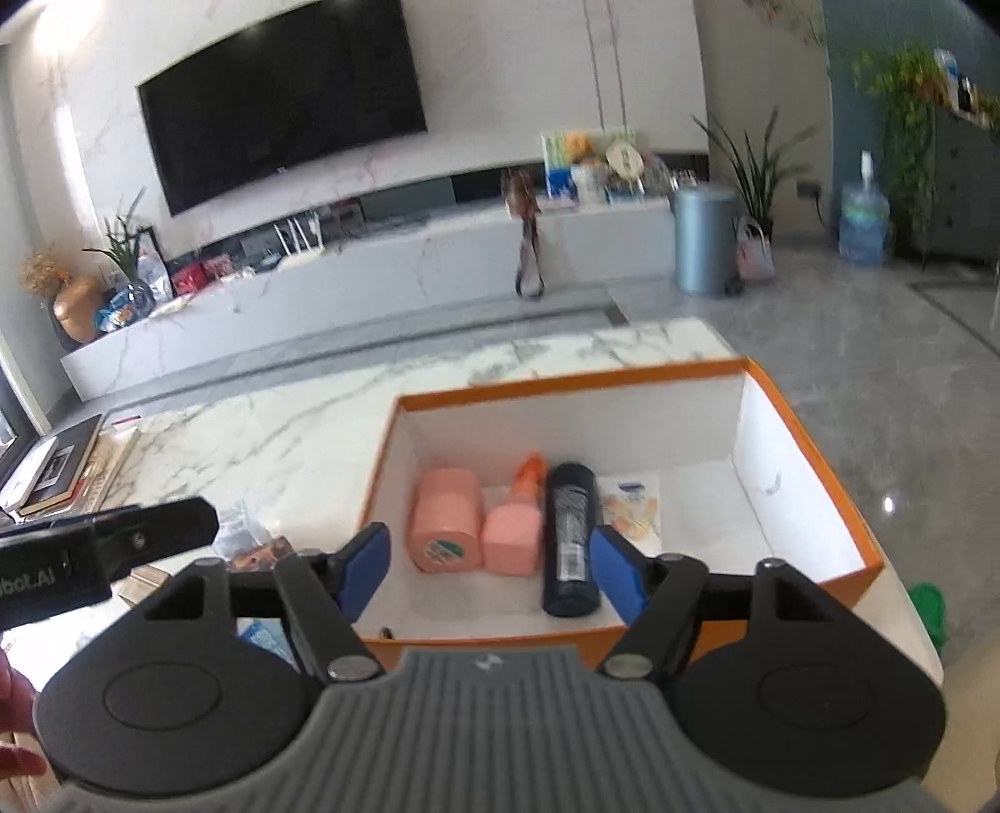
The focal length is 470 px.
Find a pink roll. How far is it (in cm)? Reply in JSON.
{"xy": [445, 528], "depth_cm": 34.2}
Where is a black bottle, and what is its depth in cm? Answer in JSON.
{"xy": [569, 538], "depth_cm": 34.4}
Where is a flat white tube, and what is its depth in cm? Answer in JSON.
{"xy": [632, 506], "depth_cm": 37.3}
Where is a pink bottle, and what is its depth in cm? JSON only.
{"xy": [516, 535], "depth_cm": 34.2}
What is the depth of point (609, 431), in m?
0.395
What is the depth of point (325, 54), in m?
1.313
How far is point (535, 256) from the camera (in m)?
1.751
